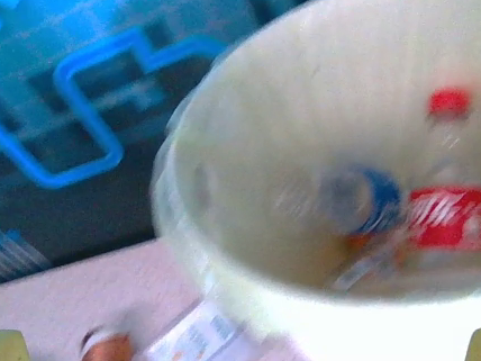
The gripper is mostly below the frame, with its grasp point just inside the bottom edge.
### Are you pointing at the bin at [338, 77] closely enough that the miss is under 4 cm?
no

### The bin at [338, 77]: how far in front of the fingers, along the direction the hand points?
12 in

